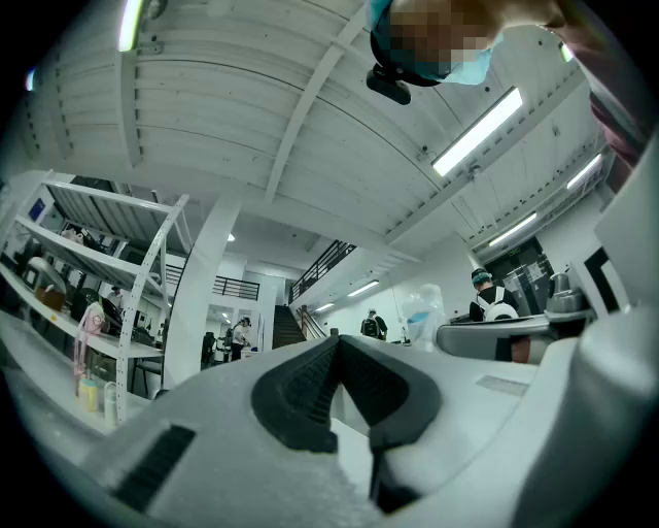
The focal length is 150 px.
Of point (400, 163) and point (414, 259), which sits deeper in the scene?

point (414, 259)

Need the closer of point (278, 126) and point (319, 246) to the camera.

point (278, 126)

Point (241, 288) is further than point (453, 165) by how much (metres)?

4.91

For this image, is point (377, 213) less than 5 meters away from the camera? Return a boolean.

true

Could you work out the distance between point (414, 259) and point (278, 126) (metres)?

3.23

